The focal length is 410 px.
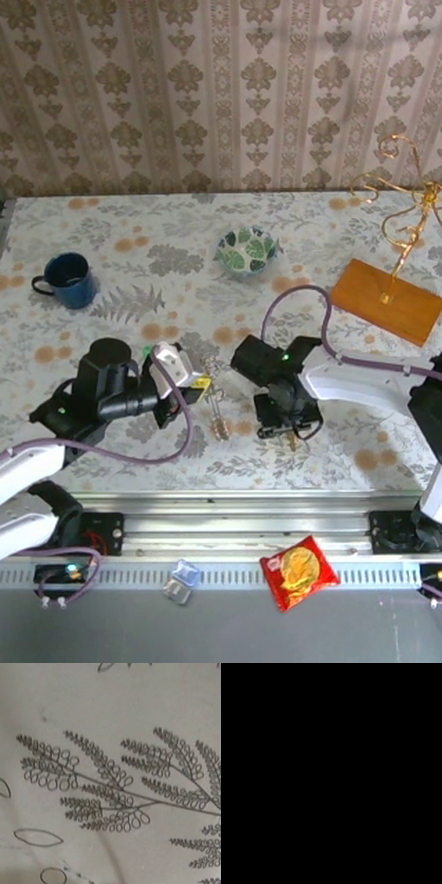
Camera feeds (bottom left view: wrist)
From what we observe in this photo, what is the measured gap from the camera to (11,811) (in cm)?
9.3

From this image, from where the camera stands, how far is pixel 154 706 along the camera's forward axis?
0.088m

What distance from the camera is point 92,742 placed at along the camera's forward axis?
0.090 m

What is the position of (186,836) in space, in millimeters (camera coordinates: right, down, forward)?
(18, 15, 97)

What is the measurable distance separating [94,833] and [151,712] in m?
0.030

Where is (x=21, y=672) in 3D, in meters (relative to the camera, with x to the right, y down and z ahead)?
(-0.018, -0.020, 0.085)

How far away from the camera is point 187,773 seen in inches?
3.64

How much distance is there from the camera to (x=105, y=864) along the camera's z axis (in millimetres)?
98

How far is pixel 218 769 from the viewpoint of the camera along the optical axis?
93 millimetres

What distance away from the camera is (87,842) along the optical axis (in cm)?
9.6

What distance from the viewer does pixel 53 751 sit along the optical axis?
0.090m

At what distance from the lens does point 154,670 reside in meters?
0.086

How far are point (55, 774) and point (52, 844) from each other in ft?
0.056

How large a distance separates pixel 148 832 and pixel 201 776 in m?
0.017

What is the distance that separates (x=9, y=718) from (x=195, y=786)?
43mm

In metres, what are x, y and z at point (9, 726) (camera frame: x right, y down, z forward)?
(-0.021, -0.010, 0.088)
